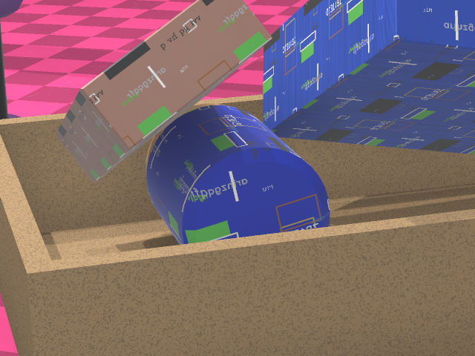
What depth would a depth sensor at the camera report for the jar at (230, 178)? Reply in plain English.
0.718 meters or so.
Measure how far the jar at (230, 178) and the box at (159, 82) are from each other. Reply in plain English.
Roughly 0.096 meters.
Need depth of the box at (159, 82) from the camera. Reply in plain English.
The depth is 0.639 meters.
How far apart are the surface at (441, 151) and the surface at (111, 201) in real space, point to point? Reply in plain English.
I get 0.222 meters.
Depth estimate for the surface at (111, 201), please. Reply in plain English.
It's 0.855 meters away.
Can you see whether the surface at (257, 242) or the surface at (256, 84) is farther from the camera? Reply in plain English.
Farther: the surface at (256, 84)
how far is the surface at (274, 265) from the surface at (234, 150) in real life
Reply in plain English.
I'd say 0.119 meters.
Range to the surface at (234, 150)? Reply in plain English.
About 0.725 meters from the camera.
